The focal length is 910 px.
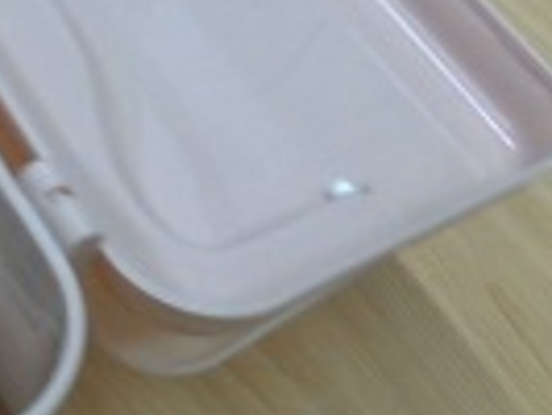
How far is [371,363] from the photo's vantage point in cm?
32.0

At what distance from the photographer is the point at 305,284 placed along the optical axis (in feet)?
0.649

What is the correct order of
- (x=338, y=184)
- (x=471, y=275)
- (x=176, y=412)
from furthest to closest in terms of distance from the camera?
1. (x=471, y=275)
2. (x=176, y=412)
3. (x=338, y=184)

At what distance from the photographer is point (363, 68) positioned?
0.274 metres

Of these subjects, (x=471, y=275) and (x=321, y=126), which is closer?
(x=321, y=126)

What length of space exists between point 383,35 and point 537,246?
131 mm

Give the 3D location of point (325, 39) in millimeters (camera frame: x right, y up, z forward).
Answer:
(15, 51, 277)

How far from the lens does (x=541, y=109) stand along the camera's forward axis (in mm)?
270

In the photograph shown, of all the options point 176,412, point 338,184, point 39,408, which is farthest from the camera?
point 176,412

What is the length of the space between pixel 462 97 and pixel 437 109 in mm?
11

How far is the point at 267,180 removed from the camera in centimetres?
23.8

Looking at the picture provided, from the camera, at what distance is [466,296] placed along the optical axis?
346mm

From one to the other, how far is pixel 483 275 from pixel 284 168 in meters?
0.141

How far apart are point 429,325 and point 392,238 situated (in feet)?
0.415

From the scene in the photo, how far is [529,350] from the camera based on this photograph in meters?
0.341

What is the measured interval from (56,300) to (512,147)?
0.150 m

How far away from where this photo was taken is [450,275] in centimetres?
34.9

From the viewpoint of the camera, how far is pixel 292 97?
10.21 inches

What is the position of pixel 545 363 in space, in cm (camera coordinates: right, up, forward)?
(10.0, -5.8, 34.0)

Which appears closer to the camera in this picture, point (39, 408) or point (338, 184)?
point (39, 408)

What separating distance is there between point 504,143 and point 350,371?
0.098m

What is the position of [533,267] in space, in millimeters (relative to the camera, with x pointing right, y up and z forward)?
(101, -24, 363)

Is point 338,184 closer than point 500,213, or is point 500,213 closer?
point 338,184
